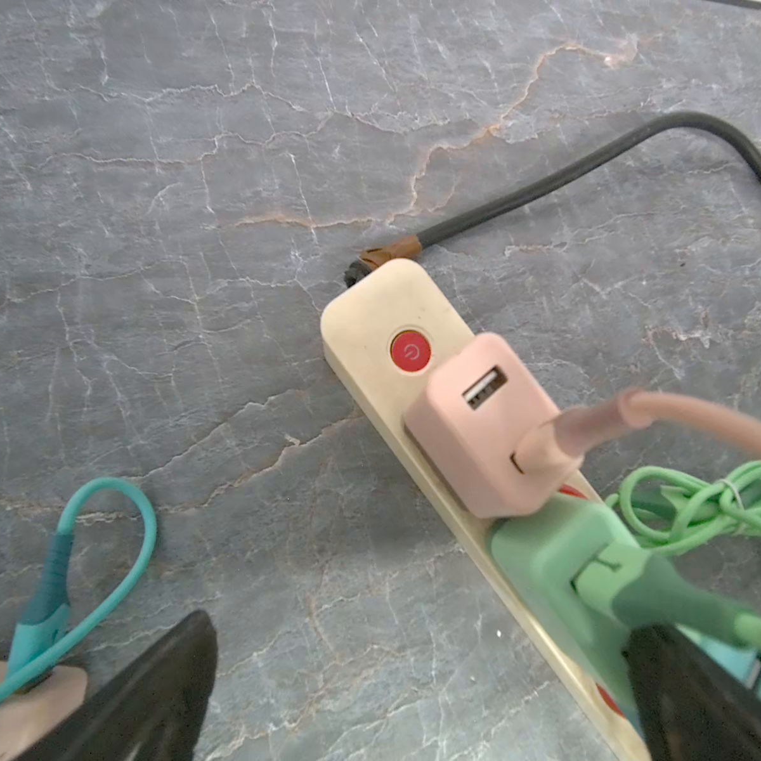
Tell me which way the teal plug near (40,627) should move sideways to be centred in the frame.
right
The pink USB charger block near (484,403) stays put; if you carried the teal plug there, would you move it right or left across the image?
right
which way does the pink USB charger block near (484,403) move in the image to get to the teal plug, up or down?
down
